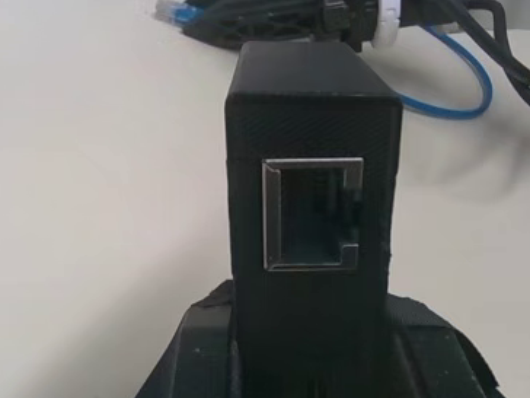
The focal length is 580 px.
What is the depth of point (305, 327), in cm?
7.7
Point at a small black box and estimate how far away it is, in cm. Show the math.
Position in the image: (312, 255)
Edges: (232, 260), (389, 260)
Size in pixels = 389 − 232 = 157 px
True size ≈ 2.0 cm
Depth = focal length × true size ÷ size in pixels = 580 × 2.0 ÷ 157 = 7.4 cm
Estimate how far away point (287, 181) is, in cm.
7.3
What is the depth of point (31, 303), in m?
0.169
